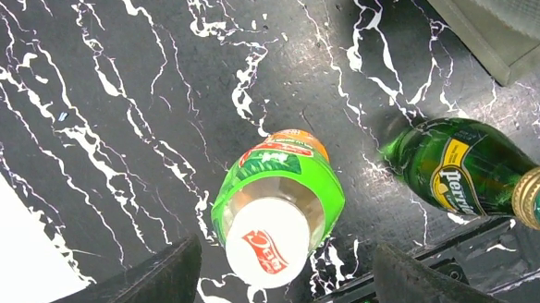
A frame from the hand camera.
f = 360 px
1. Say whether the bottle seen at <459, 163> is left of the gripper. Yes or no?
no
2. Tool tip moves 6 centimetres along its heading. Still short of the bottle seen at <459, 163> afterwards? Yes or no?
yes
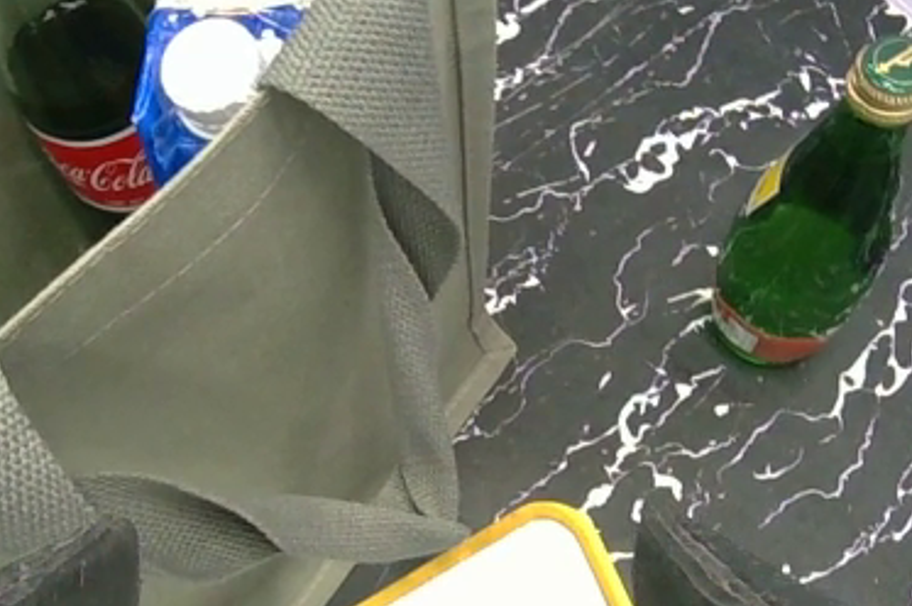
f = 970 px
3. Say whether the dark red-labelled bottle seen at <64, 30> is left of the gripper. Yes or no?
yes
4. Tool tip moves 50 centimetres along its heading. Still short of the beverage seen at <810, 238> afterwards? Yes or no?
no
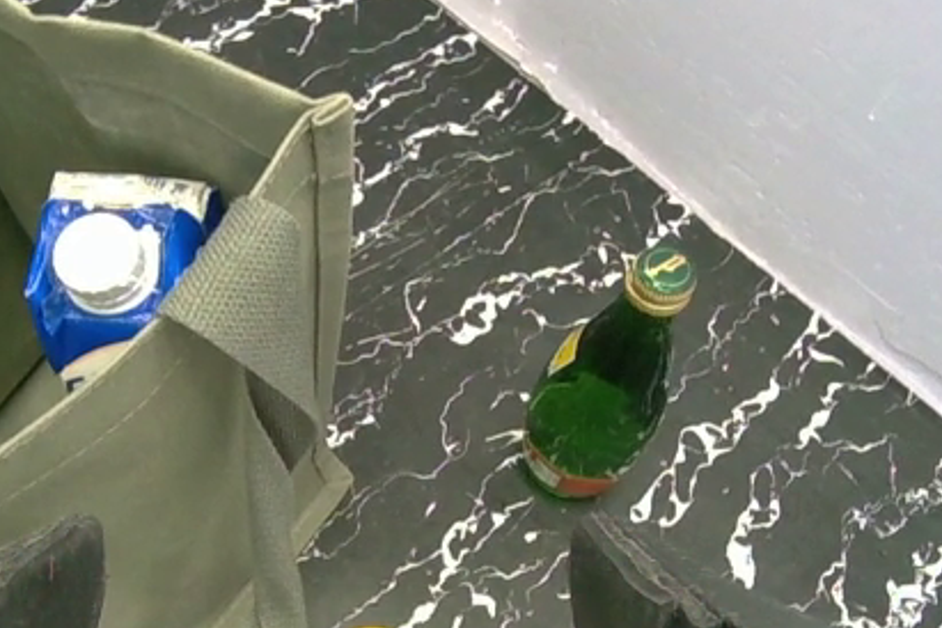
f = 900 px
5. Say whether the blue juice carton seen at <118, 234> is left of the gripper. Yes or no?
yes
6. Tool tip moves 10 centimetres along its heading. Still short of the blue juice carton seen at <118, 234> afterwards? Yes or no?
yes
